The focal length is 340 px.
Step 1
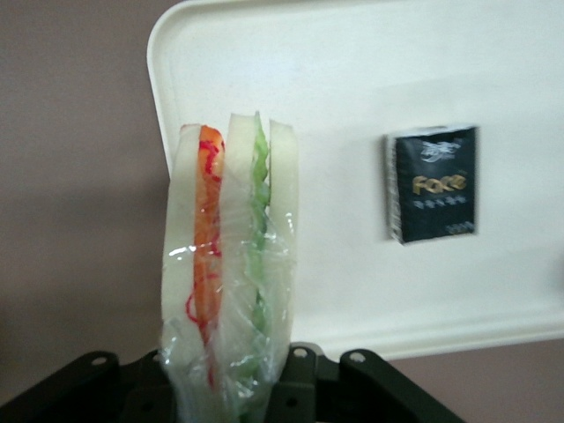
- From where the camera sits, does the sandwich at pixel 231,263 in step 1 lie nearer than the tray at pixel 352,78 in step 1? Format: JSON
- {"value": true}
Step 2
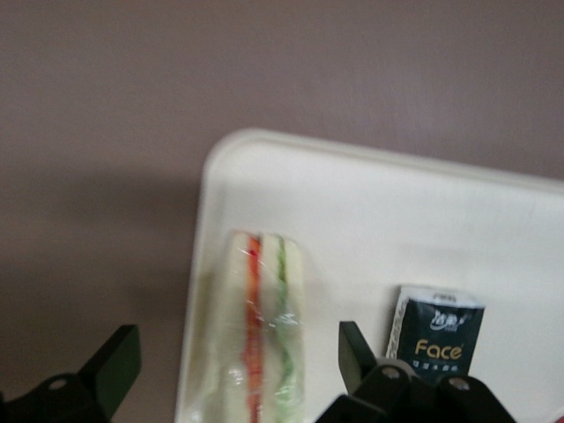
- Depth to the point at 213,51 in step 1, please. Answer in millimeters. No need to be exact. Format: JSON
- {"value_mm": 220}
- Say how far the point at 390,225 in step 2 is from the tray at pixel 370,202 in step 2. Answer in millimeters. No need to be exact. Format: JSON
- {"value_mm": 22}
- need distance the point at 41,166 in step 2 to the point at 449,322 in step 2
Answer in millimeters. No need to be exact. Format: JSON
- {"value_mm": 292}
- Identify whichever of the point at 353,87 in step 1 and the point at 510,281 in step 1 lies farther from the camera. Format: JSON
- {"value": "point at 510,281 in step 1"}
